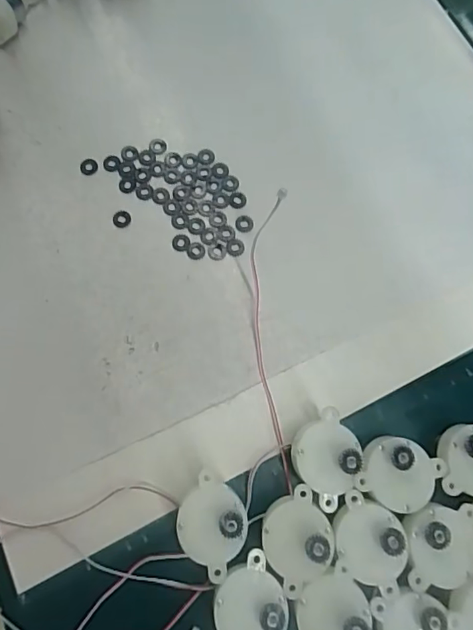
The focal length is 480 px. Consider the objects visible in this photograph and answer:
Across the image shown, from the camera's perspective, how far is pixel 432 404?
0.279 m

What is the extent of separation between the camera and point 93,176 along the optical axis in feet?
0.926

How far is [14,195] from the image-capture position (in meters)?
0.276

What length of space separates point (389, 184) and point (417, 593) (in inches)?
8.36

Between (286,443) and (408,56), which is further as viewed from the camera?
(408,56)

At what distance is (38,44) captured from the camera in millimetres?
295

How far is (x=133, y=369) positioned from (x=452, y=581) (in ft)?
0.581

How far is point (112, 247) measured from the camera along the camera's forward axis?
27.7 cm

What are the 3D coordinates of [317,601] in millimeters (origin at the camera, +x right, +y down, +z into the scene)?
(35, 122, 241)

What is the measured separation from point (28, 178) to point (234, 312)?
15.0cm

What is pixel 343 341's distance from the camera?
0.925ft

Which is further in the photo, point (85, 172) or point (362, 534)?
point (85, 172)

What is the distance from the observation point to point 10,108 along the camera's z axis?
0.922ft

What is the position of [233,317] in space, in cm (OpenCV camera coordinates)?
(-0.3, -0.3, 27.9)

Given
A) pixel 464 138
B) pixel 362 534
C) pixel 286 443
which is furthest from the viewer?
pixel 464 138

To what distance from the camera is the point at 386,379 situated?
280 millimetres

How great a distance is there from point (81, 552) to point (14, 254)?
158mm

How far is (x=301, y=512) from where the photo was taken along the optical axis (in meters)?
0.244

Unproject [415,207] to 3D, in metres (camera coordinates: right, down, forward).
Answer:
(0.110, -0.070, 0.296)

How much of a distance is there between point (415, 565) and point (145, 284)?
0.613ft

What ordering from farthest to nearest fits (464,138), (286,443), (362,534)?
(464,138) > (286,443) > (362,534)

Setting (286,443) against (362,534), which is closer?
(362,534)

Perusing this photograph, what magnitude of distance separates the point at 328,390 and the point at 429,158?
0.159 metres
